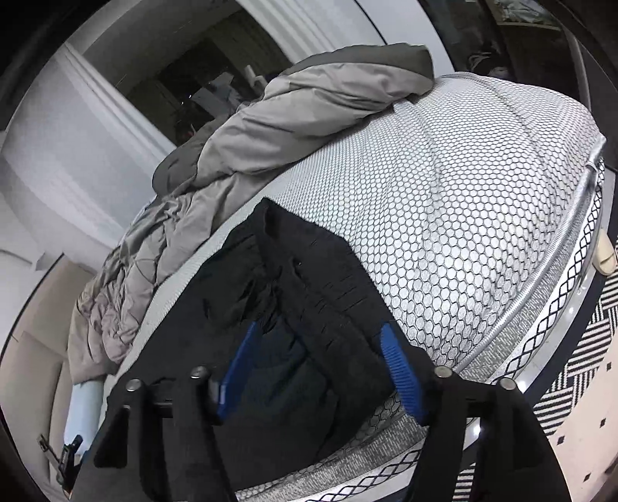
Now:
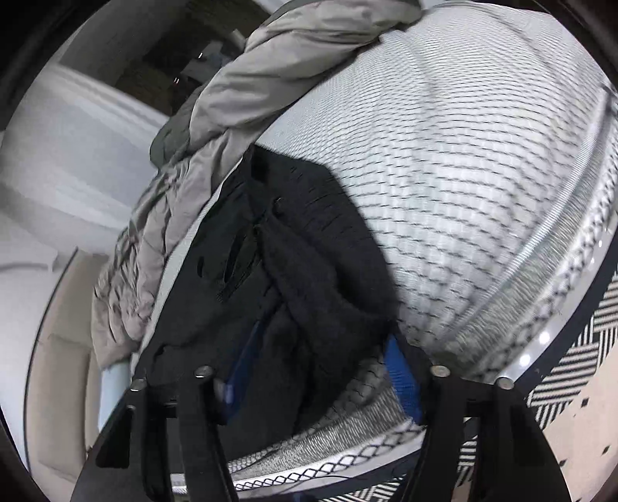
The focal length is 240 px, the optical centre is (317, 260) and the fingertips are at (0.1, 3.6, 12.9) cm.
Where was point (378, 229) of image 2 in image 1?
[388, 304]
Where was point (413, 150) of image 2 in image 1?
[419, 238]
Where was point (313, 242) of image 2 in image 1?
[334, 308]
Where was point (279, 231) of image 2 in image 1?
[300, 294]
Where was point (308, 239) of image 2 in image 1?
[330, 306]
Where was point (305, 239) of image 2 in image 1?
[327, 306]
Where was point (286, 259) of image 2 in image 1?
[310, 320]
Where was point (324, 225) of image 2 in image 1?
[342, 294]
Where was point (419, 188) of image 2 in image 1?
[424, 274]
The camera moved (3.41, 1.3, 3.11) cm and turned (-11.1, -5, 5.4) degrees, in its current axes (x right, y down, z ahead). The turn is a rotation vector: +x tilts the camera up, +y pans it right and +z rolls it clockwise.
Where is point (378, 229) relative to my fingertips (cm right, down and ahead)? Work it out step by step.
Same point in image 1: (388, 304)
Lens distortion: small
Without the rotation = (388, 304) rotated by (11.1, 5, -5.4) degrees = (412, 250)
Parallax in x = 412 − 378 = 34 px
Pixels from centre = 412 − 317 = 95 px
Depth = (focal length × move right − pixels from centre × move ahead) / parallax = (240 × 3.41 − 95 × 3.11) / 34 = (818.4 − 295.45) / 34 = 522.95 / 34 = 15.4 cm
Right of the camera ≈ 4.1 cm
Down from the camera ≈ -2.0 cm
From the fingertips = (right, down, depth) − fingertips = (4.1, -2.0, 15.4) − (0.1, 3.6, 12.9) = (4.0, -5.6, 2.5) cm
Is that point where the fingertips would close? no
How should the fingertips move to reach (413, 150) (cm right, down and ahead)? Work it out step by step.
Same point in image 1: (419, 238)
Lens distortion: too large to triangulate
Estimated depth ≈ 15.0 cm
Right of the camera ≈ 6.9 cm
Down from the camera ≈ -7.9 cm
From the fingertips = (right, down, depth) − fingertips = (6.9, -7.9, 15.0) − (0.1, 3.6, 12.9) = (6.8, -11.5, 2.1) cm
Is that point where the fingertips would close? no
